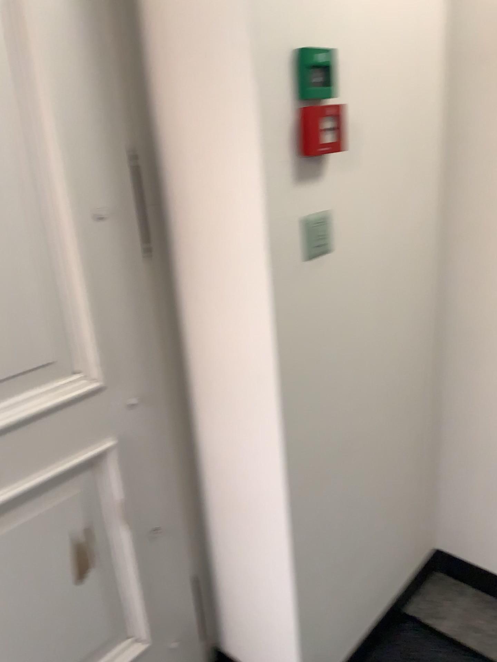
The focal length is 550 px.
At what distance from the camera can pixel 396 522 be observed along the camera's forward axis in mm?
1573

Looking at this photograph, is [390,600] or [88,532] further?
[390,600]

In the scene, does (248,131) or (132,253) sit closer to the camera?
(248,131)

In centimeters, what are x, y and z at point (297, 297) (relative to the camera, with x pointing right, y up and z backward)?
(10, 5, -109)

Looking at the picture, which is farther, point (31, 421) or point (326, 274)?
point (326, 274)

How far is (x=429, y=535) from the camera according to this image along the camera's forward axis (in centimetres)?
181

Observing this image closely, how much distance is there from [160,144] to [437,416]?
1.14 m

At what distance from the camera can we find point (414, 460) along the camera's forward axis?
62.5 inches

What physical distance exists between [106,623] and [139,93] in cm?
115

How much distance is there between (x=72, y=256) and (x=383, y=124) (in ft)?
2.34

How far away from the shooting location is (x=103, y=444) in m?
1.14

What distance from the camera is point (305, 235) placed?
3.52 feet

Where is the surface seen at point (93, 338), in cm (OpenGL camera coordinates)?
(-31, -3, -110)

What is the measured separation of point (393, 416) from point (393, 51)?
0.88 metres

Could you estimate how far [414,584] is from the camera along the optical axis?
178 centimetres

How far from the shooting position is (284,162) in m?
1.00

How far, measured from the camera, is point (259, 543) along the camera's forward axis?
4.57ft

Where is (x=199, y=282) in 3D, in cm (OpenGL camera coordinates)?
(-11, 9, -122)

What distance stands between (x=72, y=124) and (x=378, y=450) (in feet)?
3.42

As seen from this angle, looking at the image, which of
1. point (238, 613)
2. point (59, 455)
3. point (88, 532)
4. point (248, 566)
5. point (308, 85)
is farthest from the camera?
point (238, 613)

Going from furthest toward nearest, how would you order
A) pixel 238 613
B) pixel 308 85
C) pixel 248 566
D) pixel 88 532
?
1. pixel 238 613
2. pixel 248 566
3. pixel 88 532
4. pixel 308 85

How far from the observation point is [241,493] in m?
1.39

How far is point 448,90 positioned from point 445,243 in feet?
1.30
